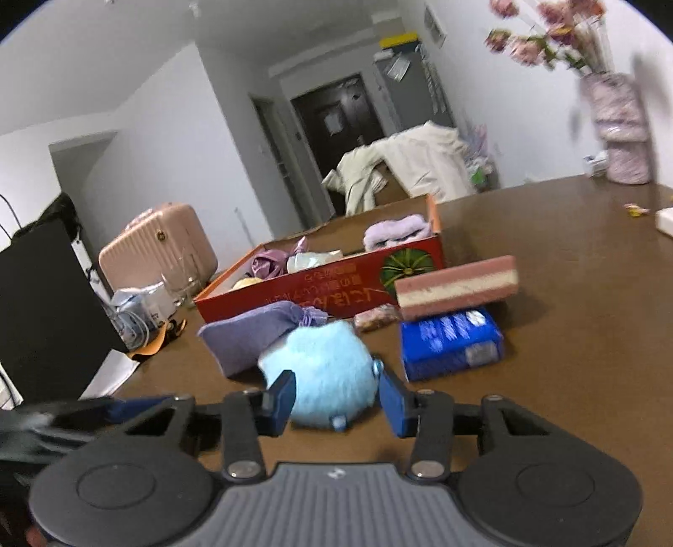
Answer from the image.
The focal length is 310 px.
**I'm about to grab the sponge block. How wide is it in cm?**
3.4 centimetres

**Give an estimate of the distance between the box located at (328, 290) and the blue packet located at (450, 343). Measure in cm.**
16.0 centimetres

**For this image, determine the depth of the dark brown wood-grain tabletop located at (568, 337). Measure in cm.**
19.3 centimetres

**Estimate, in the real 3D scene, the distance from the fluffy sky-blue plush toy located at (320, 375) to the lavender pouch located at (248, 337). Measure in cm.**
9.5 centimetres

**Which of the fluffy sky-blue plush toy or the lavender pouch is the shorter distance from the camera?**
The fluffy sky-blue plush toy

